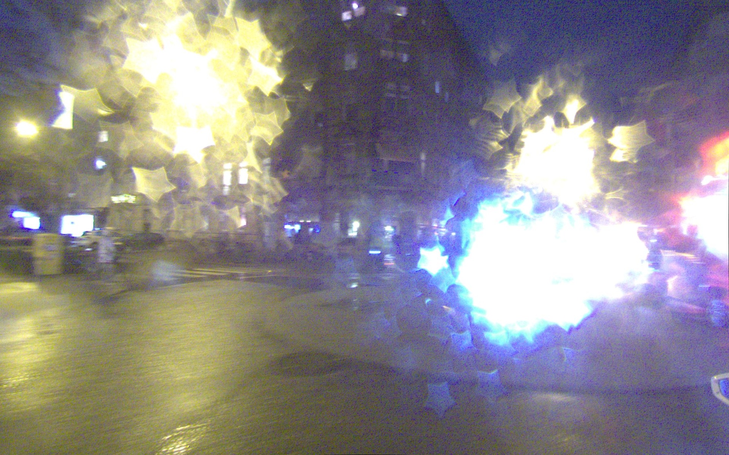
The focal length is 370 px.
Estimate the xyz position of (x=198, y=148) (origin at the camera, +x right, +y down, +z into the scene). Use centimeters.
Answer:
(-1501, -695, 3318)

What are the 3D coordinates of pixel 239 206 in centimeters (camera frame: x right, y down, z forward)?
(-1064, -189, 3113)

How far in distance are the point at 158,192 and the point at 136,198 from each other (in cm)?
386

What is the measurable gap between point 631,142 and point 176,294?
6331 centimetres

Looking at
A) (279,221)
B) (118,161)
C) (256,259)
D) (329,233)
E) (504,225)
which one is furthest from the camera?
(504,225)

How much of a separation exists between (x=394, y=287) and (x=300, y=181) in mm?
18951

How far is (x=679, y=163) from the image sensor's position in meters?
24.2

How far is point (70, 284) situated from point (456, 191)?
29413mm

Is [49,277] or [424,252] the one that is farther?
[424,252]

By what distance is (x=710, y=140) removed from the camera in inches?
729

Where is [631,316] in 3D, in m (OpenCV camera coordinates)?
(4.80, 1.51, 6.81)

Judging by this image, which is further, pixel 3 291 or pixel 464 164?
pixel 464 164

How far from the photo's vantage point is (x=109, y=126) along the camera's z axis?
14810 millimetres

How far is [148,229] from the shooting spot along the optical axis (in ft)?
125

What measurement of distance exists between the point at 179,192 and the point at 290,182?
534 inches

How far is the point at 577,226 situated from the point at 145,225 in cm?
3838

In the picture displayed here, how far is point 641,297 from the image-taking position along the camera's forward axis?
376 inches

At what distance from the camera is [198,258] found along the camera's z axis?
71.3ft

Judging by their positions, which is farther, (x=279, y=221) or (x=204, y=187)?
(x=204, y=187)

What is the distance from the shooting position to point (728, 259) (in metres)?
6.12

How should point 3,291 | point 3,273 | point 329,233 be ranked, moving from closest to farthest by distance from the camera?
point 3,291 → point 3,273 → point 329,233

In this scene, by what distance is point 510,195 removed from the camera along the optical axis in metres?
56.8

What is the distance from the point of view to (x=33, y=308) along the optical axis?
716cm
